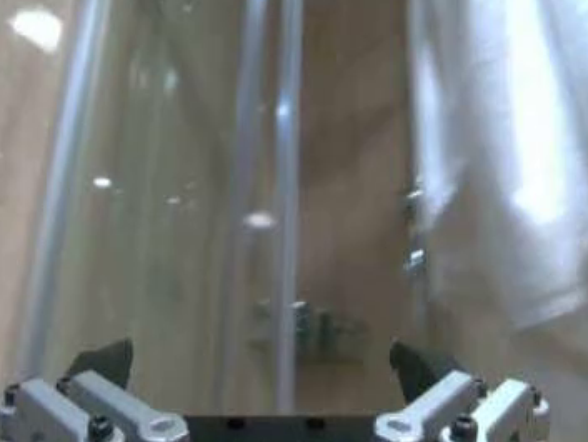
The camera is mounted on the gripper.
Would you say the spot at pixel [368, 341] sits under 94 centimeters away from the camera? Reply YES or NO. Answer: NO
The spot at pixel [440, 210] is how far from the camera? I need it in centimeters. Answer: Maybe 60.5 centimeters.
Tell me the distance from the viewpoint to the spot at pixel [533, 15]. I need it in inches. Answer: The spot at pixel [533, 15] sits about 24.6 inches away.
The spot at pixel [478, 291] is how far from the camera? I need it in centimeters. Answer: Its depth is about 64.6 centimeters.
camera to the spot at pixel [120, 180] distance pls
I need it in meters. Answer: 0.915 meters, roughly.
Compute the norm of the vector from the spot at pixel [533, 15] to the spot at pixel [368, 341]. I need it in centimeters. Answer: Around 91.4 centimeters.
